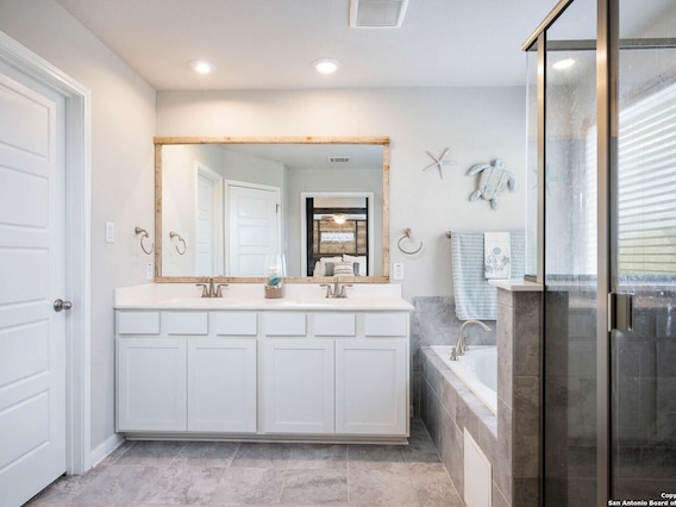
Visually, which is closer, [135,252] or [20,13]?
[20,13]

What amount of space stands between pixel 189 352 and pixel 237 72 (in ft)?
5.99

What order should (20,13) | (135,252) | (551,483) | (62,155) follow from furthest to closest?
(135,252) → (62,155) → (20,13) → (551,483)

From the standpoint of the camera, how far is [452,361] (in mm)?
2541

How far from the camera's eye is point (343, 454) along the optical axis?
7.64ft

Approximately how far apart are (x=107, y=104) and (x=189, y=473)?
2.12 m

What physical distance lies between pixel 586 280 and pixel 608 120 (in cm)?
44

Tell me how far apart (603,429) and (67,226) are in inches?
94.5

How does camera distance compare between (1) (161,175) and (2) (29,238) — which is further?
(1) (161,175)

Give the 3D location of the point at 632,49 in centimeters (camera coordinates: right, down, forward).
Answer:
(72, -50, 99)

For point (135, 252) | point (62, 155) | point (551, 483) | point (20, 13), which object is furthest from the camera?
point (135, 252)

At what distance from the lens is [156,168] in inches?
114

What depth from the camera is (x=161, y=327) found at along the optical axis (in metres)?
2.40

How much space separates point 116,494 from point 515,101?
3.41m

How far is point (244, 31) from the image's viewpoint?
7.03 feet

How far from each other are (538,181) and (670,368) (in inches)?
30.2

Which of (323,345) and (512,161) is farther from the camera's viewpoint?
(512,161)

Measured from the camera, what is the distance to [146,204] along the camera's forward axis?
9.08 ft

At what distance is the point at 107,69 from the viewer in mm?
2298

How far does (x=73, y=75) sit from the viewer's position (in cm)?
202

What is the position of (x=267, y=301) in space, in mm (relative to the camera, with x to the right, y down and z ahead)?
(-466, 316, 2613)

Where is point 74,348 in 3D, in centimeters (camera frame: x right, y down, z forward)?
(-138, 50, 207)

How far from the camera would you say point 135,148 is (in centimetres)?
262
